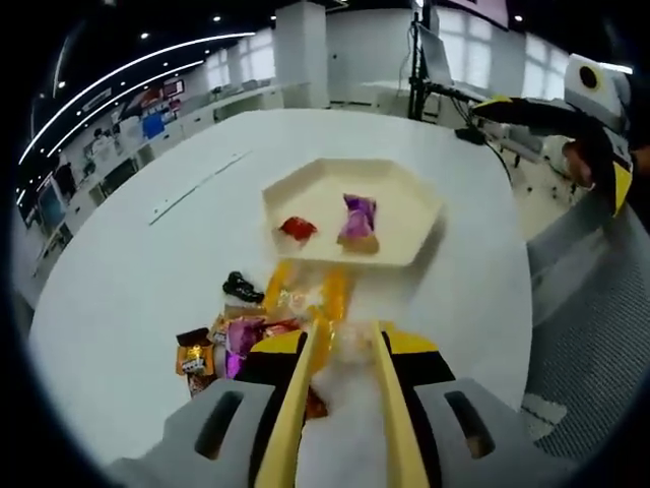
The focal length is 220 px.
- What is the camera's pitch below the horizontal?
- Roughly 46°
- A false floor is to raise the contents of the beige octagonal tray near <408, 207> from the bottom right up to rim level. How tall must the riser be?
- Roughly 2.8 cm
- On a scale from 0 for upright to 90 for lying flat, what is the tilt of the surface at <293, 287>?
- Roughly 84°
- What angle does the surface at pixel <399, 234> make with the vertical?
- Roughly 89°
